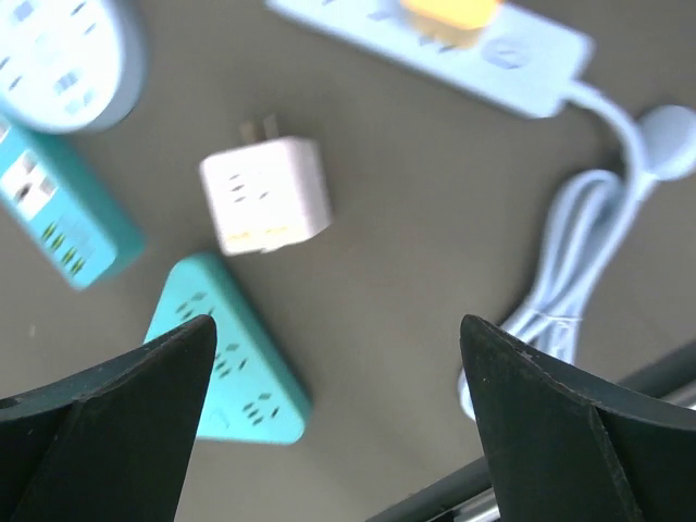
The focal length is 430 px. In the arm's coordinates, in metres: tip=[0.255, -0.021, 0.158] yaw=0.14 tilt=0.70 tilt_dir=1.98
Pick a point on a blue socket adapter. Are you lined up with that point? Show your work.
Blue socket adapter: pixel (51, 193)
Where the gripper would land if lowered straight down: (386, 251)
Offset right in the picture: about -0.231 m
Offset up in the picture: about 0.037 m
Picture right, in the arm's axes = (cos(yaw), sin(yaw)) = (cos(0.14), sin(0.14)) = (0.990, 0.140)
Picture up, in the arm's axes = (-sin(yaw), cos(yaw)) = (-0.140, 0.990)
Move = offset right * picture right + offset up * picture up = -0.231 * (0.990, 0.140) + 0.037 * (-0.140, 0.990) = (-0.234, 0.004) m
New position = tip + move = (0.255, -0.021) + (-0.234, 0.004) = (0.021, -0.017) m
Distance to move = sqrt((-0.234)^2 + 0.004^2) = 0.234 m
Lined up (within 0.02 m)? 0.234 >= 0.02, so no
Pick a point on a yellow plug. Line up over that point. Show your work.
Yellow plug: pixel (455, 22)
Where the gripper would land if lowered straight down: (386, 251)
Offset right in the picture: about 0.036 m
Offset up in the picture: about 0.118 m
Picture right, in the arm's axes = (cos(yaw), sin(yaw)) = (cos(0.14), sin(0.14)) = (0.990, 0.140)
Picture up, in the arm's axes = (-sin(yaw), cos(yaw)) = (-0.140, 0.990)
Move = offset right * picture right + offset up * picture up = 0.036 * (0.990, 0.140) + 0.118 * (-0.140, 0.990) = (0.019, 0.122) m
New position = tip + move = (0.255, -0.021) + (0.019, 0.122) = (0.274, 0.101) m
Distance to move = sqrt(0.019^2 + 0.122^2) = 0.123 m
Already lined up (within 0.02 m)? 0.123 >= 0.02, so no
